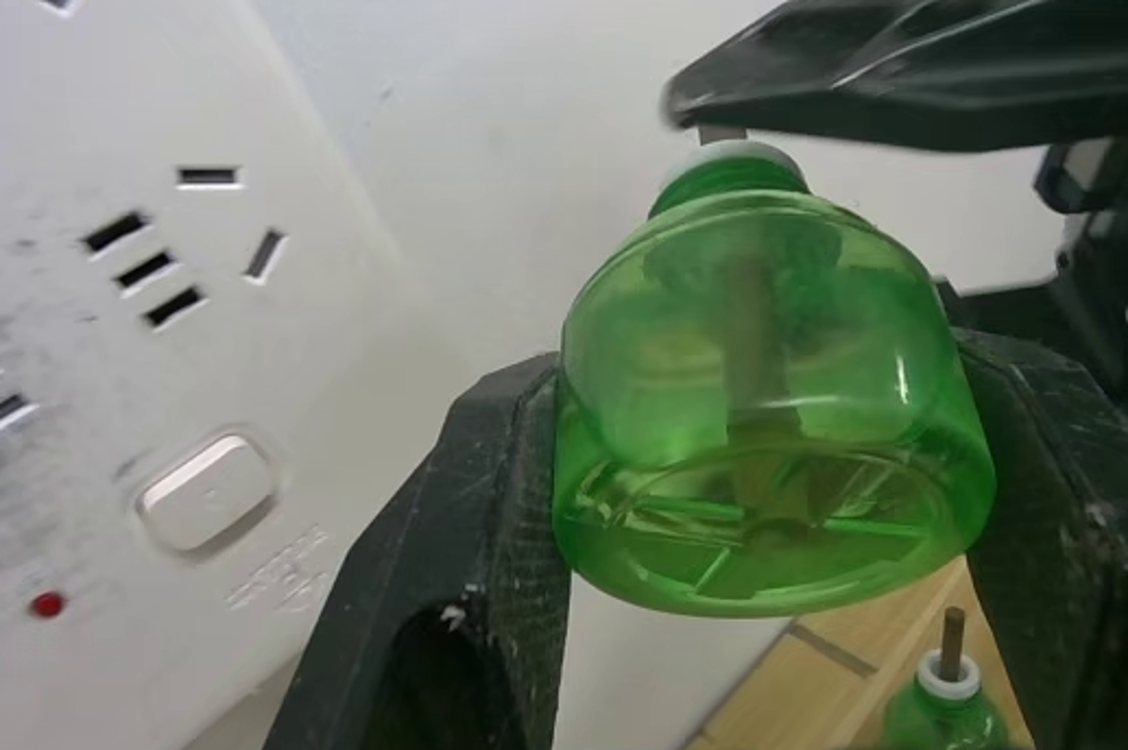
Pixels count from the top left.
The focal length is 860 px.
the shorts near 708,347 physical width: not in the image
green bottle position in the image: 760,454
